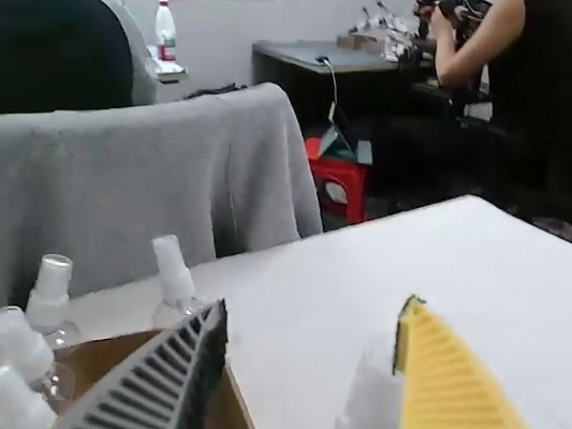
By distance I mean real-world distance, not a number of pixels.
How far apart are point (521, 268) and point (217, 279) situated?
396mm

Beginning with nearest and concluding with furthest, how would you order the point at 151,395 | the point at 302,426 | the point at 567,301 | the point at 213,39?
1. the point at 151,395
2. the point at 302,426
3. the point at 567,301
4. the point at 213,39

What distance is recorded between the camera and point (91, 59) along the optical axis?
0.729 metres

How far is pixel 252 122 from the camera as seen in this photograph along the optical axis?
607mm

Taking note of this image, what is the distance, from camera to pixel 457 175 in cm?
207.4

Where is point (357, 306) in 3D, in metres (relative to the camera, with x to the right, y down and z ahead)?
(0.083, 0.106, 0.566)

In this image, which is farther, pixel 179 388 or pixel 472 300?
pixel 472 300

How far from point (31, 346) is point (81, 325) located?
241 millimetres

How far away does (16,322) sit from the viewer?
0.291 meters

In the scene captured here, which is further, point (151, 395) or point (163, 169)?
point (163, 169)

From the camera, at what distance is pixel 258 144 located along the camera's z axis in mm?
627

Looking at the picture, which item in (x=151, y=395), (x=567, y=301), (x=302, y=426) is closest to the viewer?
(x=151, y=395)

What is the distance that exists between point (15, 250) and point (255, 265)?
0.285m

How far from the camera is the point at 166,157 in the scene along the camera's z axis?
0.550 m

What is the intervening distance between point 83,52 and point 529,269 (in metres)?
0.701

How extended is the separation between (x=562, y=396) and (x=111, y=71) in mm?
724

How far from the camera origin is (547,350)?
20.25 inches

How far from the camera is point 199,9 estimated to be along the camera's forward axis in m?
2.670

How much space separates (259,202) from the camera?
672 mm

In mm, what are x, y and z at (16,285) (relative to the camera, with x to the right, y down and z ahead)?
(-311, 82, 550)

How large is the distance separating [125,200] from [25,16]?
1.116 ft

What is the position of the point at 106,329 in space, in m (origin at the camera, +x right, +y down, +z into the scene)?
(-0.195, 0.126, 0.522)
